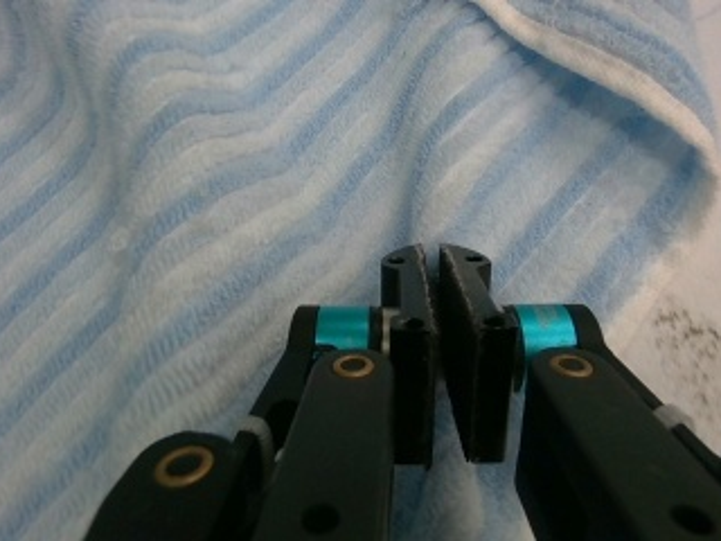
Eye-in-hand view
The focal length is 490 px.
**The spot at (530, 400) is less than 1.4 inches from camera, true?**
no

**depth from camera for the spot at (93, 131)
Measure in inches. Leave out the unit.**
4.6

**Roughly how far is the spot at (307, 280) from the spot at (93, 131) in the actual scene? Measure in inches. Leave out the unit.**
2.5

